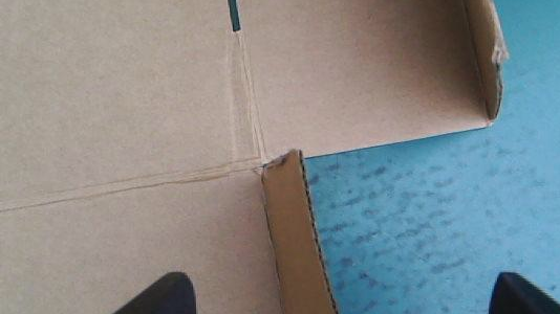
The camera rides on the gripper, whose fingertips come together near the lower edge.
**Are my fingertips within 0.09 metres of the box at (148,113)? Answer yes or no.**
no

